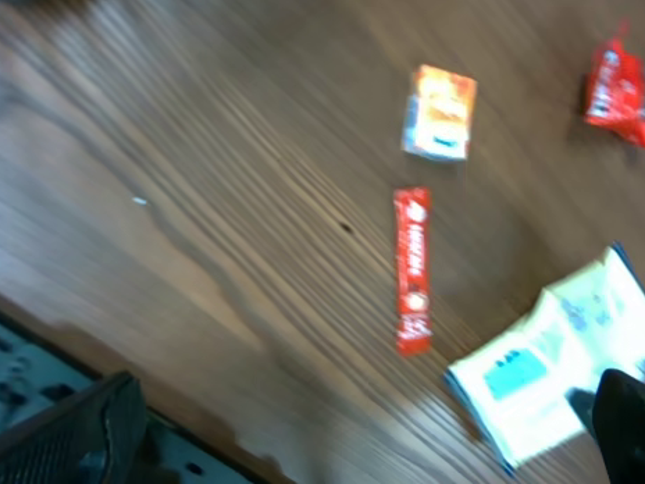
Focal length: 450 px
The red stick pack near 413,198 lies roughly 0.328 metres from the fingertips.
